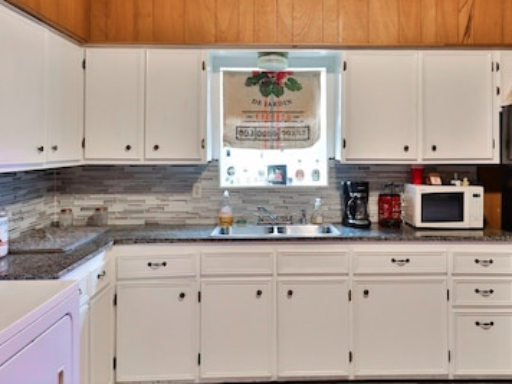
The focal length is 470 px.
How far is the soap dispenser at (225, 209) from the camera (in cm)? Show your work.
Edge pixels: (225, 189), (225, 228)
Physical span ≈ 25.4 cm
Apparent span = 228 - 189 = 39 px
Distance from the camera = focal length · physical span / apparent span = 470 · 25.4 / 39 = 306.1 cm
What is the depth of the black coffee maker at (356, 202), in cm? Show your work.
Edge pixels: (355, 180), (355, 228)
Physical span ≈ 31.1 cm
Apparent span = 228 - 180 = 48 px
Distance from the camera = focal length · physical span / apparent span = 470 · 31.1 / 48 = 304.5 cm
